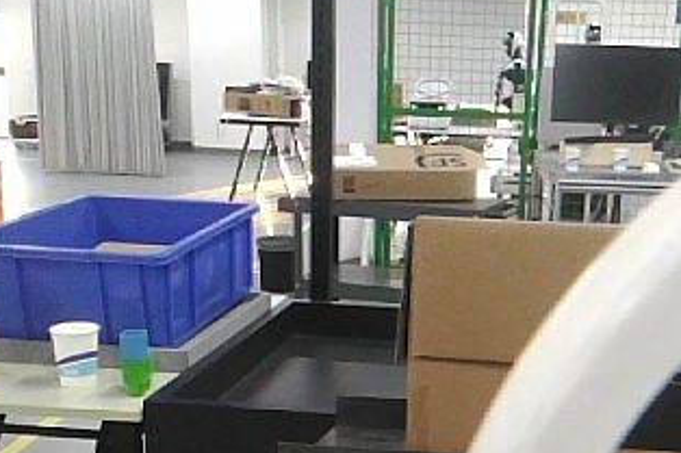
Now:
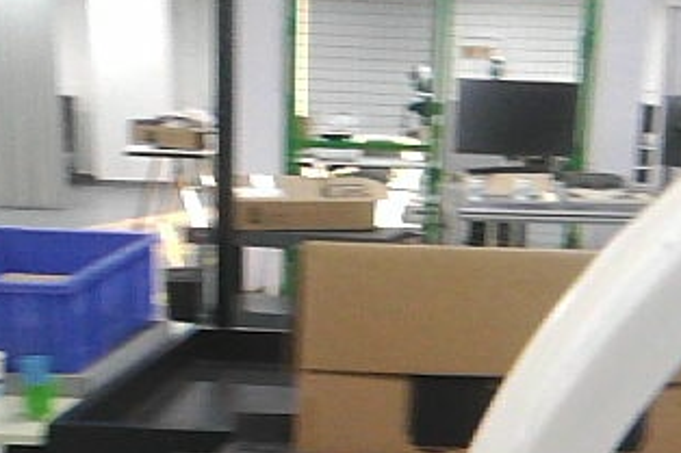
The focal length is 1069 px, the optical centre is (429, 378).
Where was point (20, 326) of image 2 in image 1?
[117, 297]
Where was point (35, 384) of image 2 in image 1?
[133, 358]
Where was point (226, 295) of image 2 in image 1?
[322, 267]
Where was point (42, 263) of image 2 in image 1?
[140, 233]
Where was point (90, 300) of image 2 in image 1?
[186, 271]
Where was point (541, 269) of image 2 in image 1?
hidden
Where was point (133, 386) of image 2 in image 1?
[230, 362]
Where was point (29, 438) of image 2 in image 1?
[125, 414]
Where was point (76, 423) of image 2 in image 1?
[172, 400]
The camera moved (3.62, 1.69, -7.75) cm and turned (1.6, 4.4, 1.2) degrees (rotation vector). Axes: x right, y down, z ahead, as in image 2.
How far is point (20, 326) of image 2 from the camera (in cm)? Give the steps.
Same point in image 1: (117, 297)
Lens distortion: small
Without the rotation = (117, 297) rotated by (-1.6, -4.4, -1.2) degrees = (25, 333)
Disparity in y = 333 - 326 = 7 px, too small to triangulate
Estimated depth ≈ 160.4 cm
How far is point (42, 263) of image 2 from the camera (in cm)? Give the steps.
Same point in image 1: (140, 233)
Lens distortion: small
Without the rotation = (140, 233) rotated by (-1.6, -4.4, -1.2) degrees = (48, 267)
Disparity in x = 48 - 42 = 6 px, too small to triangulate
Estimated depth ≈ 193.7 cm
